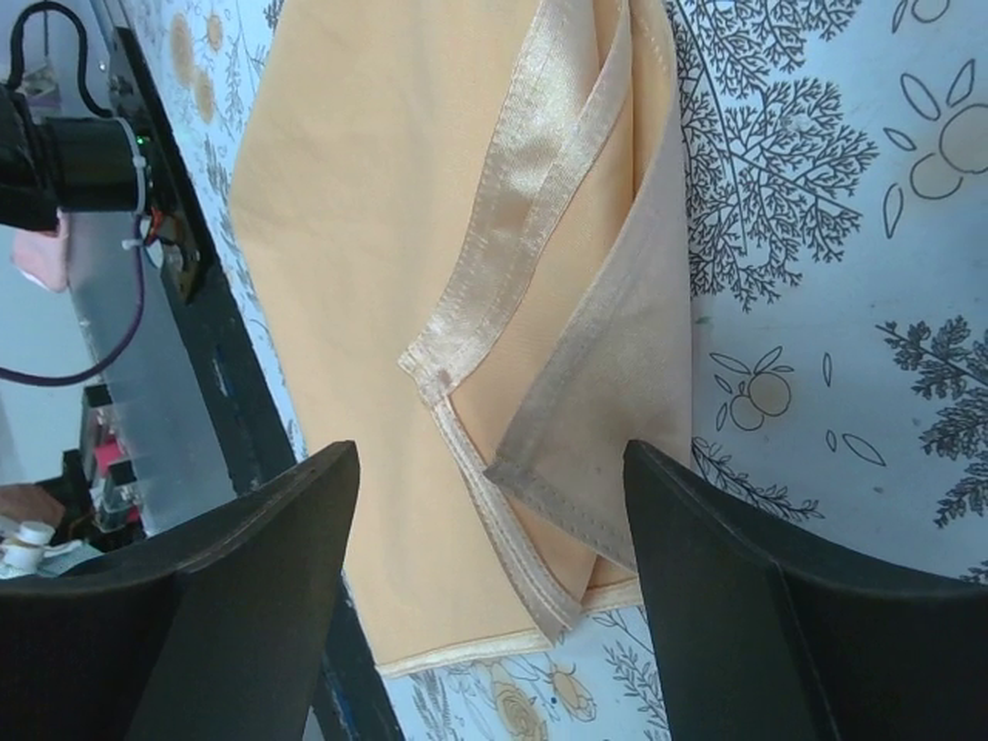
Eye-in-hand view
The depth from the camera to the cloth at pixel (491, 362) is 19.2cm.
